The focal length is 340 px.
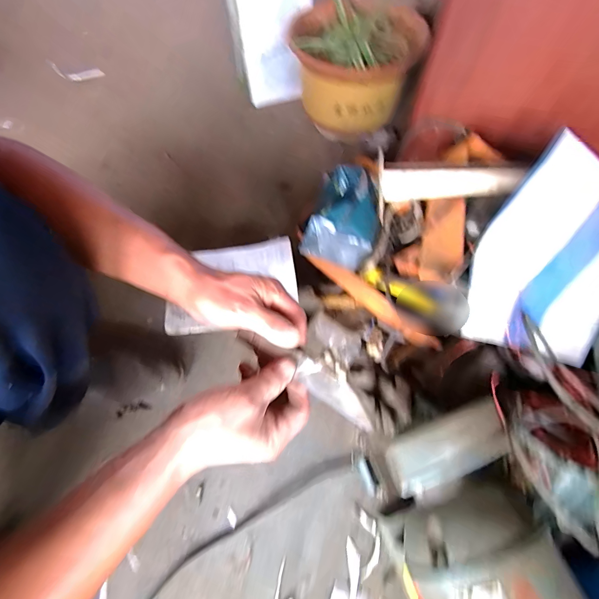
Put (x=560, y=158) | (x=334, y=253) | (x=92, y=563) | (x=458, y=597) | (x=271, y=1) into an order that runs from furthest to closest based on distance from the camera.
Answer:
(x=271, y=1)
(x=334, y=253)
(x=560, y=158)
(x=458, y=597)
(x=92, y=563)

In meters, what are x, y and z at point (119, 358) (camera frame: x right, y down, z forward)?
(-0.279, 0.092, 0.519)

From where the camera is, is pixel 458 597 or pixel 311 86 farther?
pixel 311 86

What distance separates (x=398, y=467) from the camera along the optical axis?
31.0 cm

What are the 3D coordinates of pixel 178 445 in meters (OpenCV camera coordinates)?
(-0.094, 0.114, 0.260)

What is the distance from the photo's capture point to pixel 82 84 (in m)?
0.96

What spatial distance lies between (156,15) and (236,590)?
1616 millimetres

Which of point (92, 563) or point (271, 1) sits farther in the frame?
point (271, 1)

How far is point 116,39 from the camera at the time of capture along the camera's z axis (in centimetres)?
103.2

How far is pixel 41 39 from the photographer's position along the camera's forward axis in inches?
40.47

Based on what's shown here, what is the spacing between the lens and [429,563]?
1.003 ft

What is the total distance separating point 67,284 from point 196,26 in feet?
4.57

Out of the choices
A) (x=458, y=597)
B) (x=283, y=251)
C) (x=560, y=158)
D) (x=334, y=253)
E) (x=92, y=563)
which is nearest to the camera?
(x=92, y=563)

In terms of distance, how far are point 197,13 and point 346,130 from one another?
99.2 centimetres

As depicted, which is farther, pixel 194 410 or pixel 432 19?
pixel 432 19

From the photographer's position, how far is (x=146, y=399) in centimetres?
51.4

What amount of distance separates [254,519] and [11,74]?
4.472 feet

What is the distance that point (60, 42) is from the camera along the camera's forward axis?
1.02 m

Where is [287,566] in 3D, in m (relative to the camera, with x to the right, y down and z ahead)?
(-0.016, 0.353, 0.444)

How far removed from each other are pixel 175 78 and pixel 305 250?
2.536ft

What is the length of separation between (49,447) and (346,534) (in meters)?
0.49

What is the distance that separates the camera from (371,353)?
54.4cm

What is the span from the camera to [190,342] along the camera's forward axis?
58.0 centimetres
